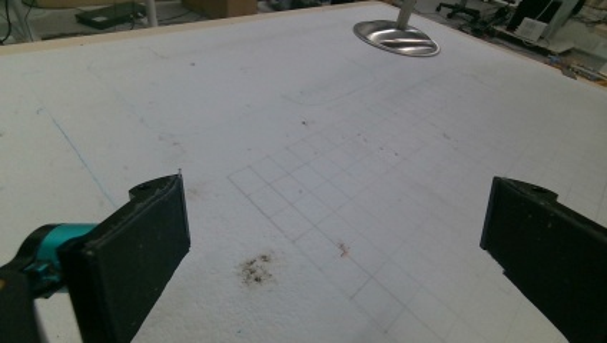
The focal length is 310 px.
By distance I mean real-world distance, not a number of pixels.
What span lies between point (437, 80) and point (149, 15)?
73.67 inches

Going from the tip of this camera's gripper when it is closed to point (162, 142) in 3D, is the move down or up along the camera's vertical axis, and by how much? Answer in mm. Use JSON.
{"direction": "up", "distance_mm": 31}

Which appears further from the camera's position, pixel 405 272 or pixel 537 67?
pixel 537 67

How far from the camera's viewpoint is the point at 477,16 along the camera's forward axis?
319.3cm

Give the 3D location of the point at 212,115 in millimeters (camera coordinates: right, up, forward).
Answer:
(-83, 52, 284)

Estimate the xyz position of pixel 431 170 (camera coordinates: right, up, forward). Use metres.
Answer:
(0.113, 0.001, 0.273)

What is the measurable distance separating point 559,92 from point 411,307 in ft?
1.627

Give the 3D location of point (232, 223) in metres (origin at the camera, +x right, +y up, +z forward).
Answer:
(-0.045, -0.033, 0.198)

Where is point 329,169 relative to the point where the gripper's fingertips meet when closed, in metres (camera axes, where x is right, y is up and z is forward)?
(0.012, 0.009, 0.140)

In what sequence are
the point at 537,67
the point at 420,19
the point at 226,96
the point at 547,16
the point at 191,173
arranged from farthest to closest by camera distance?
the point at 547,16 > the point at 420,19 > the point at 537,67 > the point at 226,96 > the point at 191,173

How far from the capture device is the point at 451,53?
535 mm

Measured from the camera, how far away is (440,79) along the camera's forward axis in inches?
17.18

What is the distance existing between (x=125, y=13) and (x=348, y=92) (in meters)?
2.103

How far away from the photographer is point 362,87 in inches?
14.81

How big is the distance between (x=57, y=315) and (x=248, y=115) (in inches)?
8.03

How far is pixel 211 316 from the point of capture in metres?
0.154

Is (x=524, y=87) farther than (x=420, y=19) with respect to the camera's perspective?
No

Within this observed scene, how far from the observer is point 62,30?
1739mm

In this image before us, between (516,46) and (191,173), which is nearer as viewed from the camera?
(191,173)

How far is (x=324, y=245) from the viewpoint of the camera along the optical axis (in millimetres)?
197

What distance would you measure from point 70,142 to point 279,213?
0.166m

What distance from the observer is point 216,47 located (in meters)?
0.395

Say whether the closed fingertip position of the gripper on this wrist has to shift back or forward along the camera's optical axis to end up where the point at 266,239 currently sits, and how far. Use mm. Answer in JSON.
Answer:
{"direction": "forward", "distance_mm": 80}

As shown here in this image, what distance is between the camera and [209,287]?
16.4 centimetres

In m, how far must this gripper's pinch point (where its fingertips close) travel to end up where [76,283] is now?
0.079

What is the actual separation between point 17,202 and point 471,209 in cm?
31.0

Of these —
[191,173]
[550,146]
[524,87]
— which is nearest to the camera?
[191,173]
